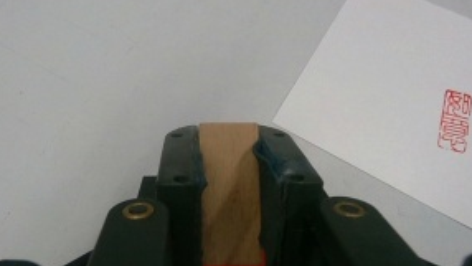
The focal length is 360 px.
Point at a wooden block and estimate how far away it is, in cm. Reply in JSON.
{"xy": [226, 139], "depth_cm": 10.0}
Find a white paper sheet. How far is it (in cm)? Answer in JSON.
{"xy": [421, 98], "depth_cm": 17.8}
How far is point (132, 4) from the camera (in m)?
0.202
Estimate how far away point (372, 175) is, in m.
0.169
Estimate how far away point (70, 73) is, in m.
0.191
